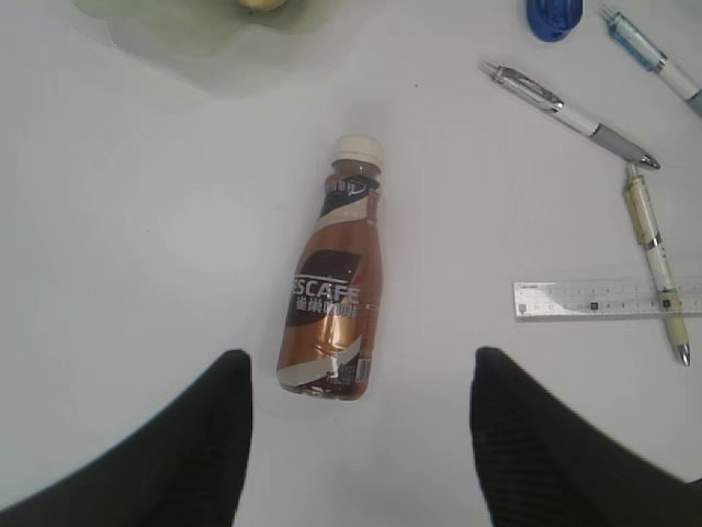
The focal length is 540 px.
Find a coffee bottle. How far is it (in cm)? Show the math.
Location: (333, 290)
Endpoints: (318, 396), (364, 138)
Size in the image = sqrt((364 - 318)^2 + (396 - 138)^2) = 262 px
True size: about 16.1 cm
Distance = focal length * true size / size in the image = 540 * 16.1 / 262 = 33.2 cm
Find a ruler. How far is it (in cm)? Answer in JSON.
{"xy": [591, 298], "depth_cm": 38.4}
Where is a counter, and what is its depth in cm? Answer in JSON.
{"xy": [132, 251], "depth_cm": 36.6}
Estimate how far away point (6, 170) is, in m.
0.366
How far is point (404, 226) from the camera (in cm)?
38.2
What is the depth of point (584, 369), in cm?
38.1
